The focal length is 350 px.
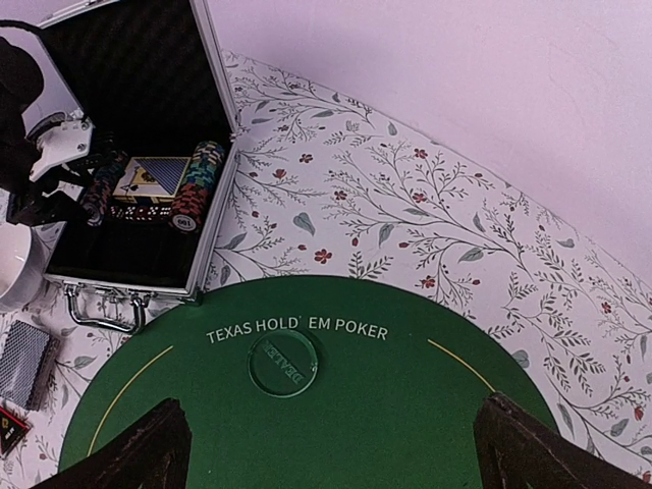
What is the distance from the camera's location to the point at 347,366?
0.285 metres

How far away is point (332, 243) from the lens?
0.354 m

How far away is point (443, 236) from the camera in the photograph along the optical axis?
0.355 metres

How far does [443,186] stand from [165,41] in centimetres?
34.7

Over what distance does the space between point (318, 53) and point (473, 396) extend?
486 millimetres

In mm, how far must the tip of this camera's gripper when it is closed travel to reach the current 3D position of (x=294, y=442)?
192

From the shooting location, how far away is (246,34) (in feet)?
1.764

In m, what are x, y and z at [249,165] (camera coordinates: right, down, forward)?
(-0.098, -0.097, 0.420)

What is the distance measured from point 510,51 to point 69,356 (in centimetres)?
55.6

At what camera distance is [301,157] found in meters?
0.425

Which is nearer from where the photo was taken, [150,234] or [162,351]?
[162,351]

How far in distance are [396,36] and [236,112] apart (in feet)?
0.702

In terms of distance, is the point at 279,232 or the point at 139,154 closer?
the point at 279,232

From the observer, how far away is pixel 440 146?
432 mm

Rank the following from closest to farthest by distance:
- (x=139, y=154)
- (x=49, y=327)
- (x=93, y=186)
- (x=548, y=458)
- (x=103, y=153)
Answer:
(x=548, y=458)
(x=103, y=153)
(x=49, y=327)
(x=93, y=186)
(x=139, y=154)

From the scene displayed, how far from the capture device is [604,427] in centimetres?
23.1

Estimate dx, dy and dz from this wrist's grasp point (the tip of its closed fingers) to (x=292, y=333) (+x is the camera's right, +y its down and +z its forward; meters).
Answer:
(-0.032, 0.027, 0.203)

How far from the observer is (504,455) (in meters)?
0.077

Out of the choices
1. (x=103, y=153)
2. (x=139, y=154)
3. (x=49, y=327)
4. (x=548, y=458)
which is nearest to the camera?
(x=548, y=458)

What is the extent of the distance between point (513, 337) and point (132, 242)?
410mm

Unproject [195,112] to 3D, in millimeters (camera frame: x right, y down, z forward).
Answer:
(-157, -155, 373)

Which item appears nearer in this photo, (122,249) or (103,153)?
(103,153)

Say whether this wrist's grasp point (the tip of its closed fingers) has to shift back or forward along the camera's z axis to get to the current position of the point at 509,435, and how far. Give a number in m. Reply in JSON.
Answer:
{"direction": "back", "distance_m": 0.019}

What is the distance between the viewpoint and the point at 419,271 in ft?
1.096

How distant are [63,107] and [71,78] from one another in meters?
0.378

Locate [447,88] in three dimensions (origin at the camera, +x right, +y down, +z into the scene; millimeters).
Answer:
(142, -184, 369)

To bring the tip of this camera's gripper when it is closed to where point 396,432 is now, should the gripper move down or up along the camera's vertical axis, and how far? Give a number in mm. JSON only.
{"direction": "down", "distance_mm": 102}
